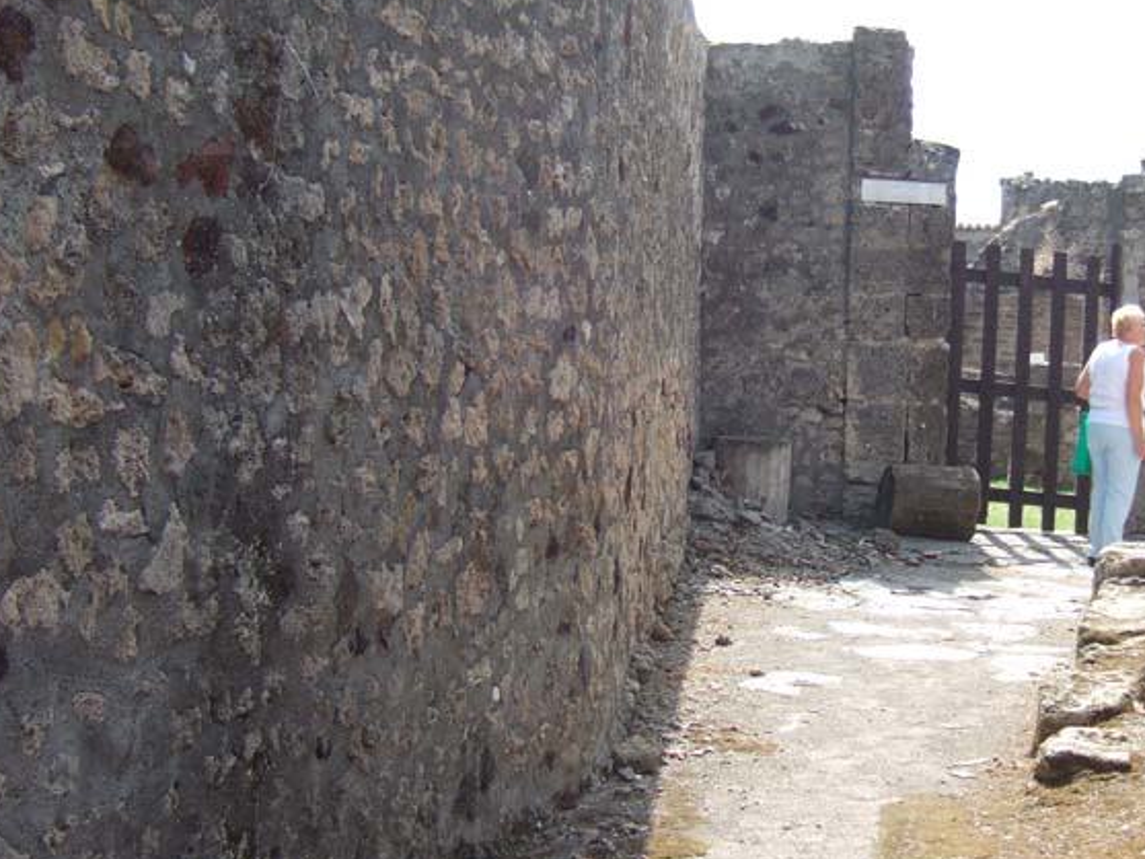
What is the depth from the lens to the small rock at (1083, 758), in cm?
595.3
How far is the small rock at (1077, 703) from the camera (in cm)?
653.1
